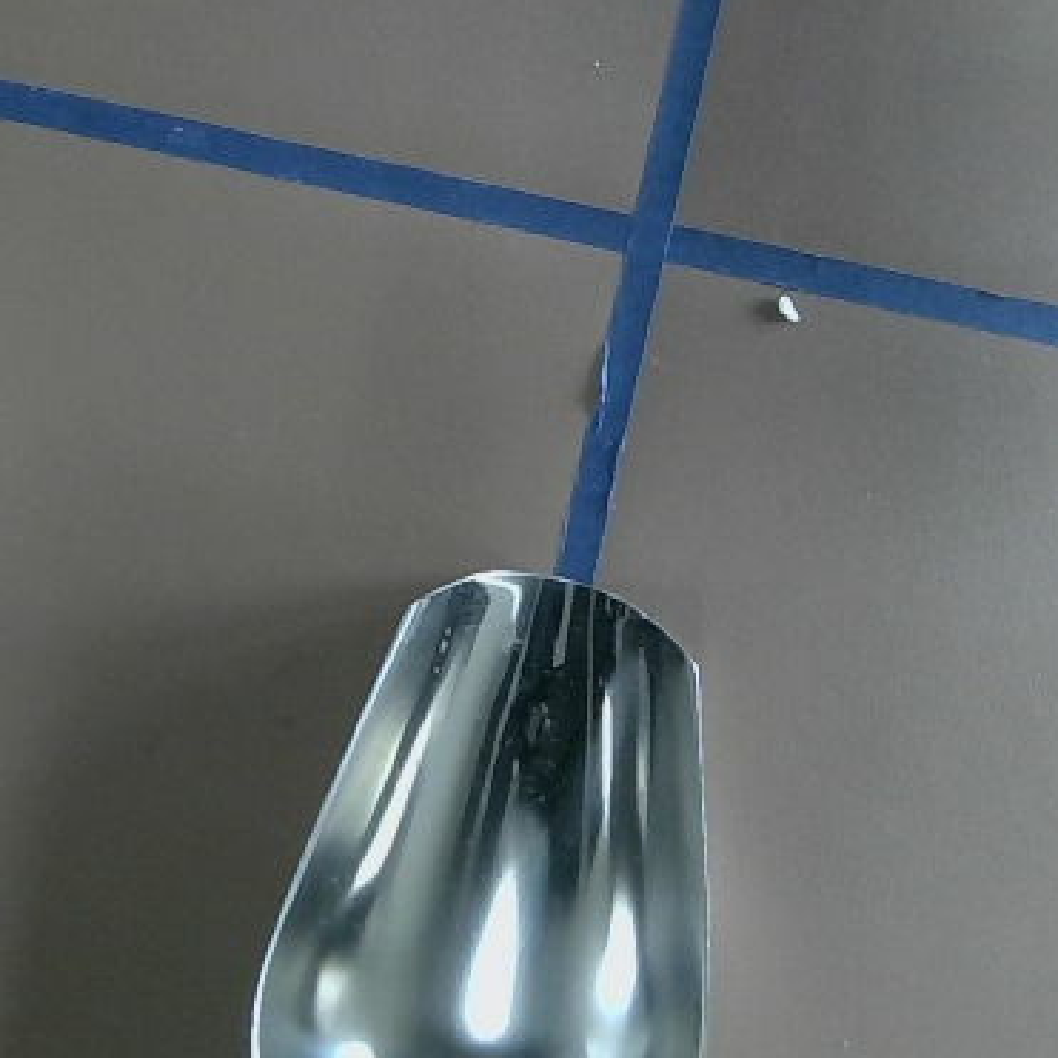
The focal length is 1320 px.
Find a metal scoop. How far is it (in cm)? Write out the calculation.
Pixel: (480, 982)
Edges: (300, 862), (702, 862)
Span in pixels = 702 − 300 = 402 px
True span ≈ 9.3 cm
Distance = focal length × true span / span in pixels = 1320 × 9.3 / 402 = 30.5 cm
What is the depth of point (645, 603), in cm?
33.1
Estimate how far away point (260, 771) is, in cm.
32.7
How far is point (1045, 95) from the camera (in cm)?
34.1
